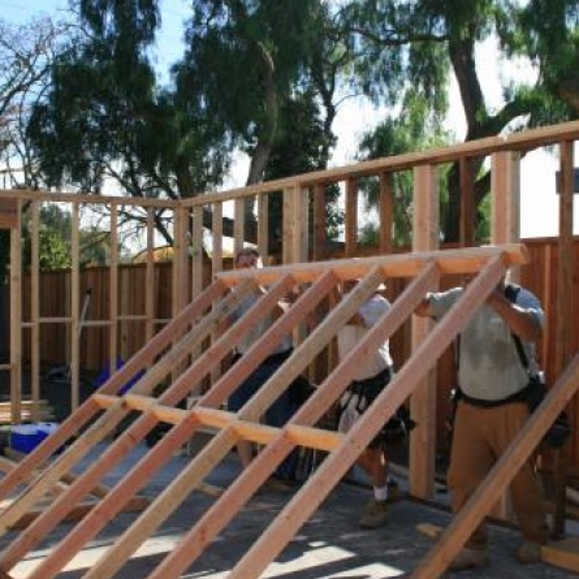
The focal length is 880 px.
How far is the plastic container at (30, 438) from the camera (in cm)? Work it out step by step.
Edge pixels: (8, 433), (49, 433)
True size ≈ 36.4 cm
Size in the image = 49 - 8 = 41 px
Distance from the camera = focal length · true size / size in the image = 880 · 36.4 / 41 = 781.3 cm
